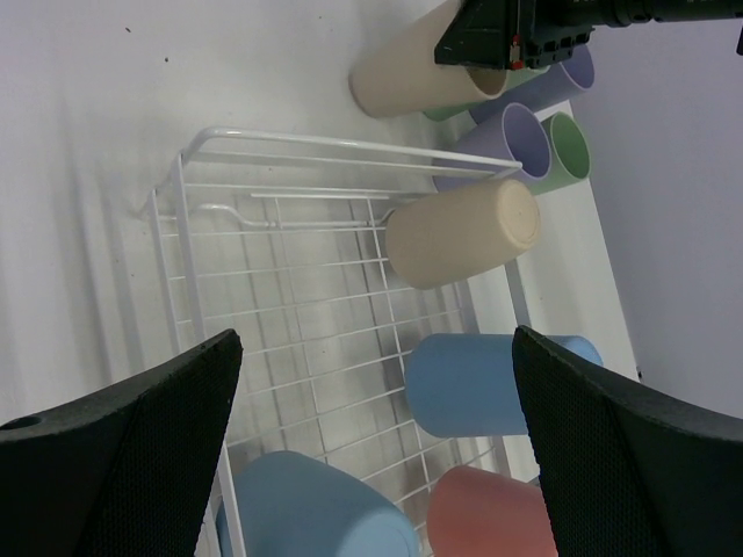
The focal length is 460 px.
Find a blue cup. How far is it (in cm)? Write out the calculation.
Position in the image: (460, 382)
Edge pixels: (463, 334), (467, 436)
Size in the image = sqrt((467 - 463)^2 + (436 - 334)^2) = 102 px
Actual size ≈ 7.6 cm
Distance = focal length * actual size / size in the image = 460 * 7.6 / 102 = 34.3 cm
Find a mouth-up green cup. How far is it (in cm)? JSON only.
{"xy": [569, 145], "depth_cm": 51.9}
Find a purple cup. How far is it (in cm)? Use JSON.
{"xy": [499, 144], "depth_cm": 41.3}
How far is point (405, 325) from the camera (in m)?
0.433
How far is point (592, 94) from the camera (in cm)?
79.6
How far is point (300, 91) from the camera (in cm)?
41.2
